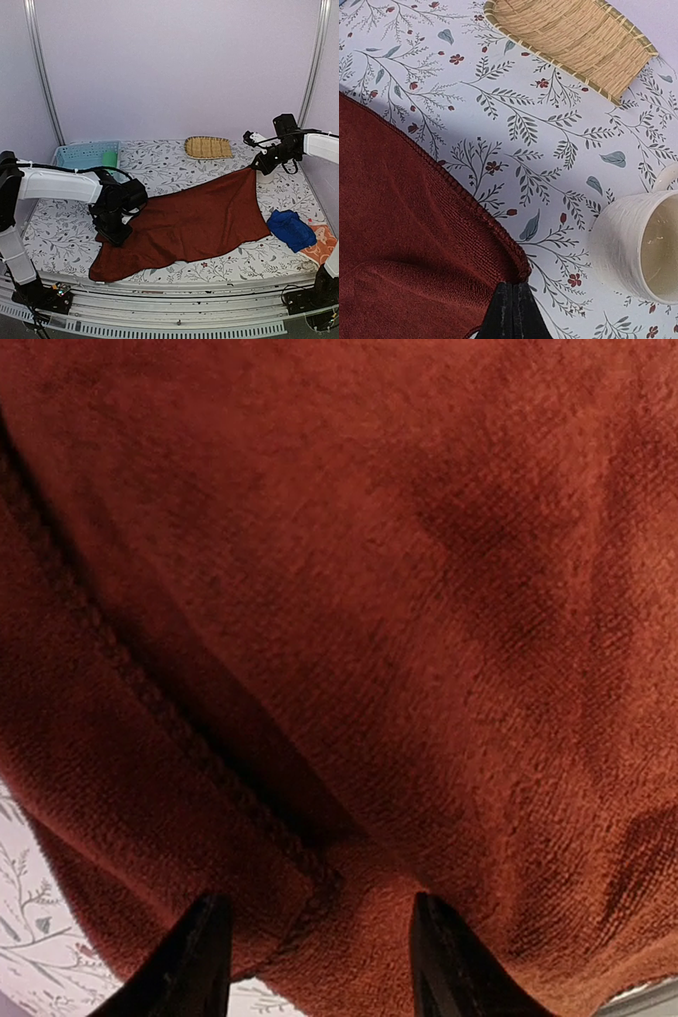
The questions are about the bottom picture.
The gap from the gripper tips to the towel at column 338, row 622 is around 6 cm.
